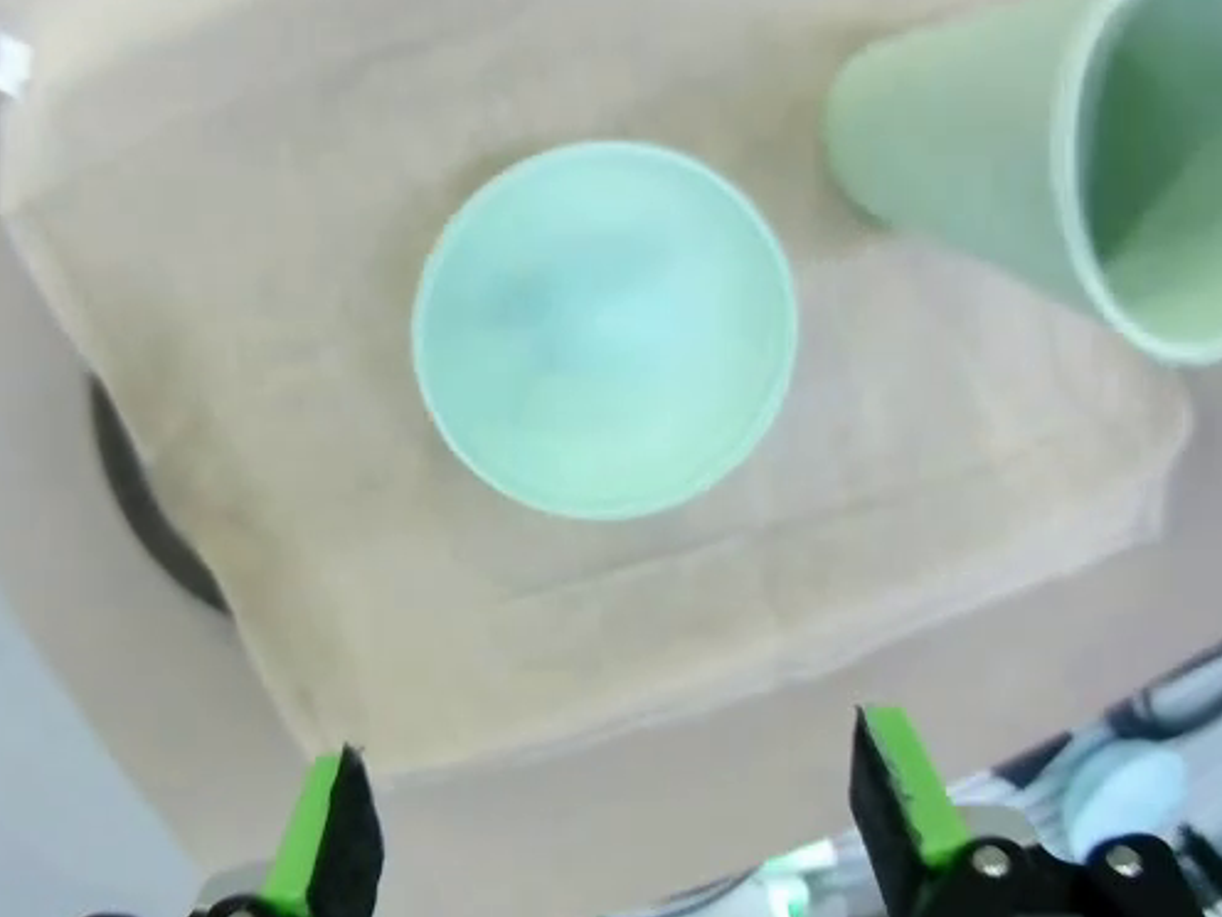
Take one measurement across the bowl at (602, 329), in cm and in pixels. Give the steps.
Actual span ≈ 12.4 cm
Opposite edges: (604, 141), (604, 518)
Apparent span = 518 − 141 = 377 px
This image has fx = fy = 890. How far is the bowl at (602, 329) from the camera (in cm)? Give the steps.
Distance = focal length × actual span / apparent span = 890 × 12.4 / 377 = 29.3 cm
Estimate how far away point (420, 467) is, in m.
0.329
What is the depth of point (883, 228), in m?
0.327
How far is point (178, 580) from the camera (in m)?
0.331
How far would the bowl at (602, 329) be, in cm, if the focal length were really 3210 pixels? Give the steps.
Distance = focal length × actual span / apparent span = 3210 × 12.4 / 377 = 105.6 cm
